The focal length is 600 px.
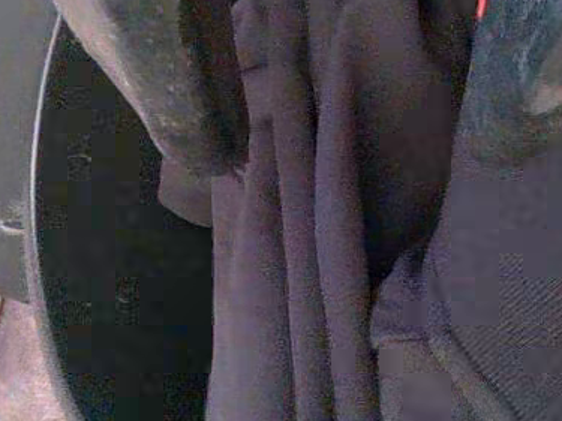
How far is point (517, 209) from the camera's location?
115 mm

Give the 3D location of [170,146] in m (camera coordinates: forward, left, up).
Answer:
(0.084, 0.015, 0.009)

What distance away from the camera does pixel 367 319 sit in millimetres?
141

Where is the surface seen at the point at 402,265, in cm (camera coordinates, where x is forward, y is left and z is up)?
(14.2, -2.9, -1.3)

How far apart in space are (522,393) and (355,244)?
57 millimetres

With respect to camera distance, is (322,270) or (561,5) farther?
(322,270)

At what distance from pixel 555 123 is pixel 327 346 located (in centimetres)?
8.7

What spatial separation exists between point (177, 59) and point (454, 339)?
82 millimetres

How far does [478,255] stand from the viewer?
121 millimetres

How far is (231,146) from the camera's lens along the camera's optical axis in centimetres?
8.9

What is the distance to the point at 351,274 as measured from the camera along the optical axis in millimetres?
151

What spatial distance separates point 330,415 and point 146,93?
0.334 ft

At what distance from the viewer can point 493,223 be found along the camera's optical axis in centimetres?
11.8

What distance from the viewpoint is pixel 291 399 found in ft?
0.506

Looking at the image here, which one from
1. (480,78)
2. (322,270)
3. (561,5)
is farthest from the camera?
(322,270)

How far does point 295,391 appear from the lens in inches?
5.98

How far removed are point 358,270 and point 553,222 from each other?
0.175 feet

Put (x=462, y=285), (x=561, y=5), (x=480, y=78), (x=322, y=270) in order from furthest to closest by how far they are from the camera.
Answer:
(x=322, y=270) > (x=462, y=285) > (x=480, y=78) > (x=561, y=5)

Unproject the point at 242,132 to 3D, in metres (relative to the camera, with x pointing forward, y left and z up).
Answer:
(0.092, 0.006, 0.012)

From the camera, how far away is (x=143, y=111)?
7.6 cm

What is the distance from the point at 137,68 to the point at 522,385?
91 millimetres

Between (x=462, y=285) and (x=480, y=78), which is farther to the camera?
(x=462, y=285)
